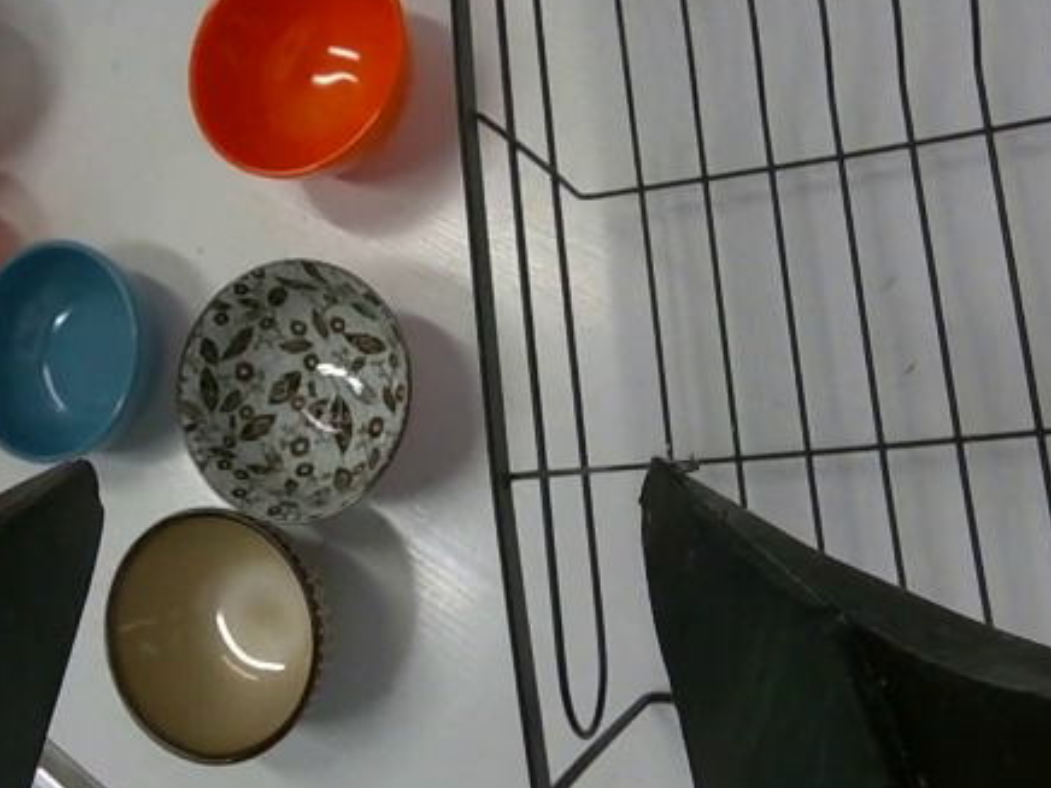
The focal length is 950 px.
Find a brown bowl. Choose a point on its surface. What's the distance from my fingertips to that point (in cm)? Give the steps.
Where the fingertips would meet: at (366, 486), depth ≈ 14.9 cm
Brown bowl: at (218, 613), depth ≈ 47.2 cm
Forward = object depth - fingertip depth = 47.2 - 14.9 = 32.3 cm
Right of the fingertips ≈ -8.5 cm
Down from the fingertips ≈ 10.3 cm
Total distance = √(forward² + right² + down²) = √(32.3² + (-8.5)² + 10.3²) = 35.0 cm
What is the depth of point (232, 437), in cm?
45.5
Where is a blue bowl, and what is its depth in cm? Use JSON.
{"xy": [56, 350], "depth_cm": 53.2}
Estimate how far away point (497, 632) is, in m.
0.430
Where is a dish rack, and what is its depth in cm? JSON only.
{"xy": [806, 54], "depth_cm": 39.7}
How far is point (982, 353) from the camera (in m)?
0.361
